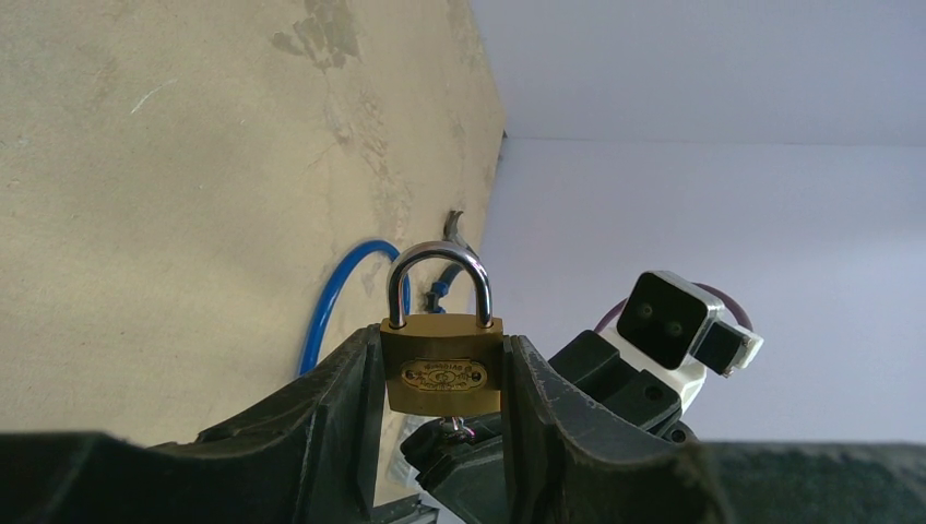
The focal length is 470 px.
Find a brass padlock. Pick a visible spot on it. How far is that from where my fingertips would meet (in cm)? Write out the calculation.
Where the fingertips would meet: pixel (444, 343), depth ≈ 14.8 cm
Brass padlock: pixel (441, 348), depth ≈ 13.2 cm
Forward = object depth - fingertip depth = 13.2 - 14.8 = -1.6 cm
Right of the fingertips ≈ 0.0 cm
Down from the fingertips ≈ -0.1 cm
Total distance = sqrt(forward^2 + right^2 + down^2) = sqrt((-1.6)^2 + 0.0^2 + (-0.1)^2) = 1.6 cm
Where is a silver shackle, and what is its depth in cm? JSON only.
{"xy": [429, 250], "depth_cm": 12.6}
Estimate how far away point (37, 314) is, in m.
0.220
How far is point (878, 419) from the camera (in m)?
0.666
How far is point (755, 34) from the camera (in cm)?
65.6
